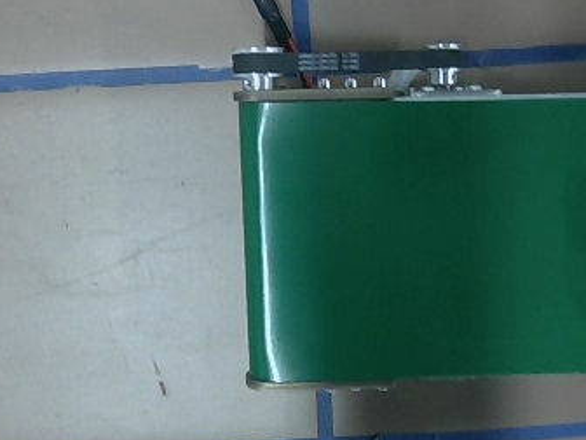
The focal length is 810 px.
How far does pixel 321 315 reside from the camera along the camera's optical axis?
43.1 centimetres

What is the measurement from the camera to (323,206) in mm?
422

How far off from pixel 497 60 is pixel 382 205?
0.128m

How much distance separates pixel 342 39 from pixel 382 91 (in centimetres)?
8.0

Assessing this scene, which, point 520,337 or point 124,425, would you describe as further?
point 124,425

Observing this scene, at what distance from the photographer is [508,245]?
0.426 meters

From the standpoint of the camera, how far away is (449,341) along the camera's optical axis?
1.419 feet

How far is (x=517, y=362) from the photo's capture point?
43.4 centimetres

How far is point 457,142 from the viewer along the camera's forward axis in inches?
16.40

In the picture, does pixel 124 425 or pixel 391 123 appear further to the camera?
pixel 124 425

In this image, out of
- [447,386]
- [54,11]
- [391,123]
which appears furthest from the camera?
[447,386]

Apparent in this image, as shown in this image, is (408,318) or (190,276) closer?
(408,318)

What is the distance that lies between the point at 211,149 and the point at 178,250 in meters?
0.066

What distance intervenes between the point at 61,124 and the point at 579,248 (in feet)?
0.999

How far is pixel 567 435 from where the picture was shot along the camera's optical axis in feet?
1.708

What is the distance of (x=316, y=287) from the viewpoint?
1.406 ft

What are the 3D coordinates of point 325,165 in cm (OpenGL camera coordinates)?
(1.7, 2.8, -41.8)

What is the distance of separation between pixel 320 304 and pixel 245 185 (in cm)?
7.4

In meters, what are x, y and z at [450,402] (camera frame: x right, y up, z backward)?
(0.102, -0.118, -0.517)

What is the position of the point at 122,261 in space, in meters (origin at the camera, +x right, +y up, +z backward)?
(-0.105, -0.025, -0.501)

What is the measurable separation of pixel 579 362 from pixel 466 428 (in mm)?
112

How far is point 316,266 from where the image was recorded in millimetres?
427

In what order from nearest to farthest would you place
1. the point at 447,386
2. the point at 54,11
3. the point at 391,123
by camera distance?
1. the point at 391,123
2. the point at 54,11
3. the point at 447,386
